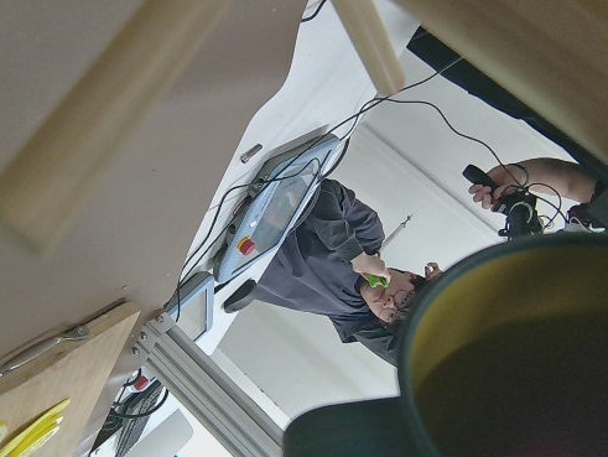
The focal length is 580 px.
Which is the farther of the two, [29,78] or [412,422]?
[29,78]

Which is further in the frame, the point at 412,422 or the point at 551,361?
the point at 551,361

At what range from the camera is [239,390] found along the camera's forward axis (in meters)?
0.624

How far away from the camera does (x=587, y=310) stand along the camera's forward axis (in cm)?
14.3

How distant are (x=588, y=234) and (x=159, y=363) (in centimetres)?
57.2

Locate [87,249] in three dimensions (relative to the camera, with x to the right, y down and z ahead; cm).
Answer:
(-15.9, 1.5, 41.6)

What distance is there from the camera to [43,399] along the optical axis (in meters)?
0.506

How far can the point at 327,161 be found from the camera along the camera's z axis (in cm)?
110.9

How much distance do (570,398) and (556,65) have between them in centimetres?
9.9

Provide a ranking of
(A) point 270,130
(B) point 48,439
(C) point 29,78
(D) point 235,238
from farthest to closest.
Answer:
(D) point 235,238, (A) point 270,130, (B) point 48,439, (C) point 29,78

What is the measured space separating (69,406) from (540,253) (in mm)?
564

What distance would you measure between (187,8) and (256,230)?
3.110ft

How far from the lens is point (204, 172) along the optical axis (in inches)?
19.27

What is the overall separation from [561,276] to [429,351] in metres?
0.036

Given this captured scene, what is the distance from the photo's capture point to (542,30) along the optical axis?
0.092 metres

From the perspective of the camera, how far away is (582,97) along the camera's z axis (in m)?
0.094

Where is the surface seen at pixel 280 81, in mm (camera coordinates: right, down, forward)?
(-19, -119, 470)

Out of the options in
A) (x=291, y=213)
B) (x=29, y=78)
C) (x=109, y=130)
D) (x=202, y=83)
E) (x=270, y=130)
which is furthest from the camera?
(x=291, y=213)

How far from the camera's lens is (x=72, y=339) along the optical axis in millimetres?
483

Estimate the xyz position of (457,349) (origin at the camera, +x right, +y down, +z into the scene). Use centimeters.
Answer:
(3.9, 3.1, 14.7)

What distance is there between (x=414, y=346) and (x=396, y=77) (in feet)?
0.333

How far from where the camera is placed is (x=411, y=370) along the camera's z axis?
4.74 inches
